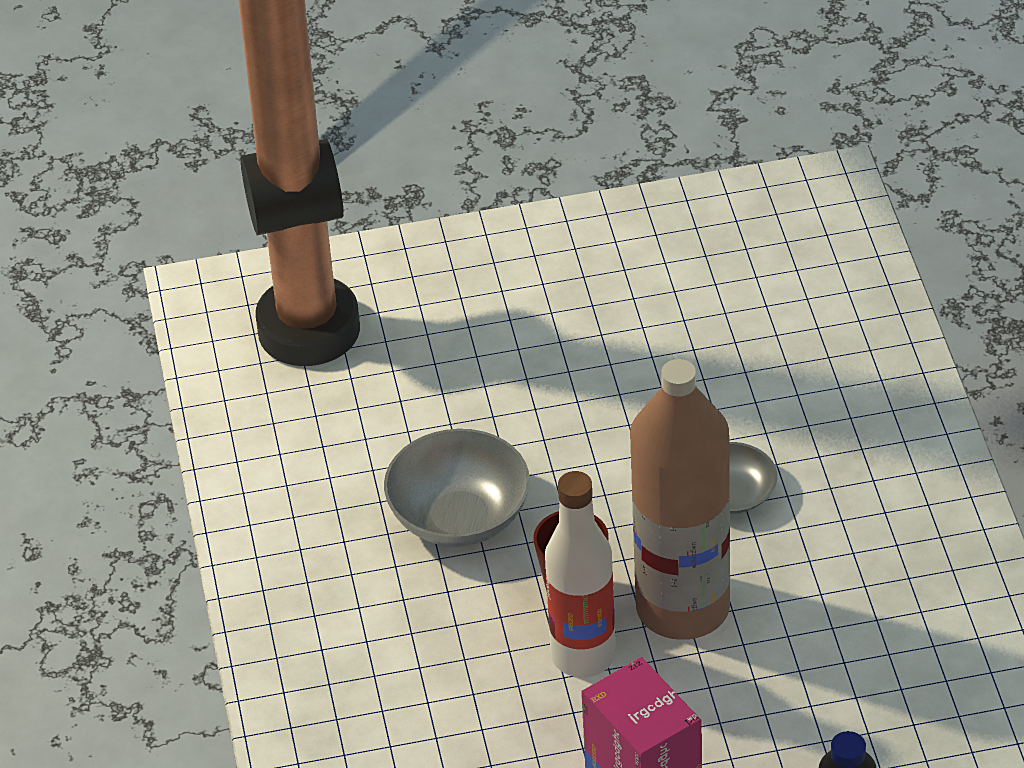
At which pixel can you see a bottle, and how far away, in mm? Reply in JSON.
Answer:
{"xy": [681, 508], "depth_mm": 3326}

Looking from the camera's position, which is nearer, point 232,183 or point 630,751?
point 630,751

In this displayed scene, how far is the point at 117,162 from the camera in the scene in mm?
5256

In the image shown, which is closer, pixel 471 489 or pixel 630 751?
pixel 630 751

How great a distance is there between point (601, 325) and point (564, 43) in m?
1.700

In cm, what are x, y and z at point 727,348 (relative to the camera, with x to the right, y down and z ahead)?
(21.4, -3.5, 371.4)

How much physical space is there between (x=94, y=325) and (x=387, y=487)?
156.6 cm

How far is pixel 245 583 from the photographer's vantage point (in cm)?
352.9

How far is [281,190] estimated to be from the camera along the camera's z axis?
3573mm

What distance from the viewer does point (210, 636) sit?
4.646 m

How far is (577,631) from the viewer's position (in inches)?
133.24

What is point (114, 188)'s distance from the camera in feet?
17.125

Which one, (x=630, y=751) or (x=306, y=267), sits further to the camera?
(x=306, y=267)

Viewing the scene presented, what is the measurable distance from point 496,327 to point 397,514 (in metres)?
0.307

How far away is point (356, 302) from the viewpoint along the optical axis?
373.7cm

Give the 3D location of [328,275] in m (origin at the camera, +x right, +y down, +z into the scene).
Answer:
(-0.180, -0.107, 3.681)

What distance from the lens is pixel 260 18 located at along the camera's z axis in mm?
3400

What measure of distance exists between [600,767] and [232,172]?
213.7cm
